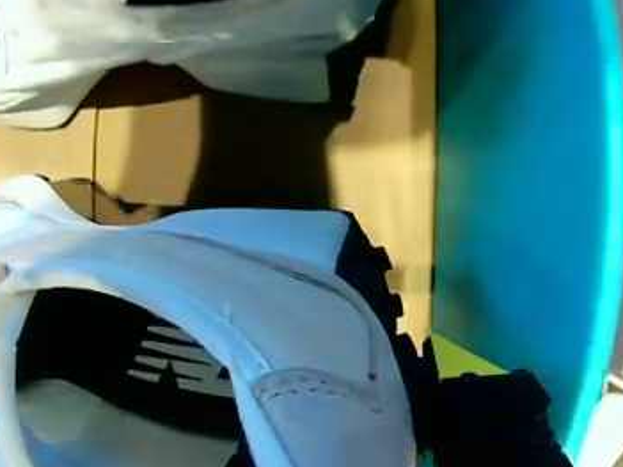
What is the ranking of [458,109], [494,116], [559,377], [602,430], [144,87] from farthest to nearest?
[602,430] → [144,87] → [458,109] → [494,116] → [559,377]

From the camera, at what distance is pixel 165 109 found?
20.1 centimetres

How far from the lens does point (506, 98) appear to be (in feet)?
0.422

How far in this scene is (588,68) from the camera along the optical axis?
0.261 ft

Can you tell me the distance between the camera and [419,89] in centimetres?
20.2

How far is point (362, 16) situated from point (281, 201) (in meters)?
0.109

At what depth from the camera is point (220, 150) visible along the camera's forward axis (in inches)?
8.07

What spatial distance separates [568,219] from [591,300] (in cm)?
2.7

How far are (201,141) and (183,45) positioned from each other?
0.081 metres

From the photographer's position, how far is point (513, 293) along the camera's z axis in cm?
13.0

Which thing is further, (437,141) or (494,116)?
(437,141)

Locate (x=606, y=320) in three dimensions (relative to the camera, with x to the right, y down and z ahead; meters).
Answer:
(0.083, 0.029, 0.082)

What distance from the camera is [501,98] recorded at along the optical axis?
133mm

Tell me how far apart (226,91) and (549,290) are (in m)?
0.187

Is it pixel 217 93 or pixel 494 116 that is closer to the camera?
pixel 494 116

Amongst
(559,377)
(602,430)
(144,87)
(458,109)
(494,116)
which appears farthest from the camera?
(602,430)

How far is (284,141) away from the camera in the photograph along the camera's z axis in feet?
0.673

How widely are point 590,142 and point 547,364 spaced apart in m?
0.077

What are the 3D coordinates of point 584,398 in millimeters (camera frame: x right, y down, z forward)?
(81, 56, 87)

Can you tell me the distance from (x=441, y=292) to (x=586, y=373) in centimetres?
12.1

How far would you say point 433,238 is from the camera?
214 millimetres

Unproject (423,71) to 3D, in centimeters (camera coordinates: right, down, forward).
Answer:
(6.4, -9.6, 20.1)
